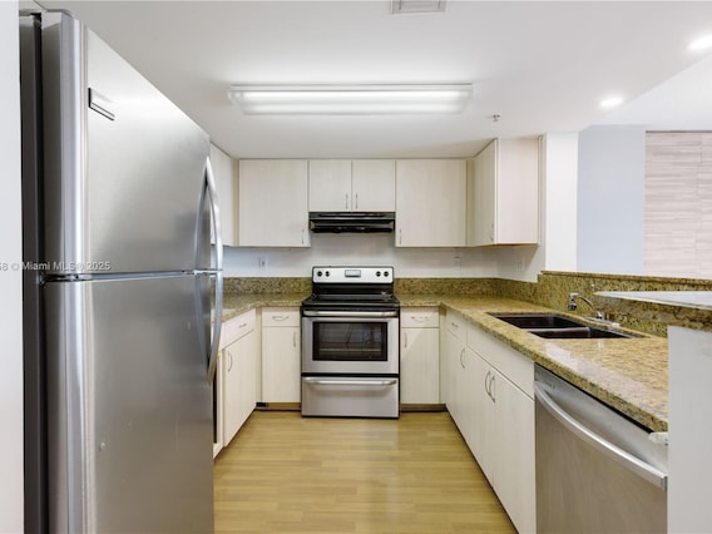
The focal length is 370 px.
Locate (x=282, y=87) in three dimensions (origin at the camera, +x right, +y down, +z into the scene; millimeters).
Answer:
(-386, -946, 1933)

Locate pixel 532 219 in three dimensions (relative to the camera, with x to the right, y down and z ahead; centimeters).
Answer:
(134, -36, 282)

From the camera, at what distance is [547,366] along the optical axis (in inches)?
52.1

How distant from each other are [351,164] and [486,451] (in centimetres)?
246

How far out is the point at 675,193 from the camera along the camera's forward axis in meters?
3.33

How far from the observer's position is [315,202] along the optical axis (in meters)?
3.35

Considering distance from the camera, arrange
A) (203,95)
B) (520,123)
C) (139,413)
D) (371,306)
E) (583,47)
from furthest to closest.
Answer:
(371,306) > (520,123) > (203,95) > (583,47) > (139,413)

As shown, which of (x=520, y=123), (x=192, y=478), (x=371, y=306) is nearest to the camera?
(x=192, y=478)

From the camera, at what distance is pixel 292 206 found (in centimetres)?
336

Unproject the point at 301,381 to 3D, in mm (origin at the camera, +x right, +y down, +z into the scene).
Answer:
(-448, 939, 3014)

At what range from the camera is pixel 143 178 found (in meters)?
0.95

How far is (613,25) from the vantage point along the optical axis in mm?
1453

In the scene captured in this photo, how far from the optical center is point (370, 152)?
10.2 ft

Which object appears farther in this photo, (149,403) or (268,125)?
(268,125)

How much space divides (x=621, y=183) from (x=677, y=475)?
10.6ft

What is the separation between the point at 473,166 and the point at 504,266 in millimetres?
972

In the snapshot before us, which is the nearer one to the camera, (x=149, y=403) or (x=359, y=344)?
(x=149, y=403)

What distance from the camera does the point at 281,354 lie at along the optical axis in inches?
121

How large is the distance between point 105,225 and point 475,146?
2.79 m

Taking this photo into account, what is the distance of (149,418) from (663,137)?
4.33 m

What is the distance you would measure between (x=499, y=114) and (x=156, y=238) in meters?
2.14

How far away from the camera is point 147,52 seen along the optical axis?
1.62 m
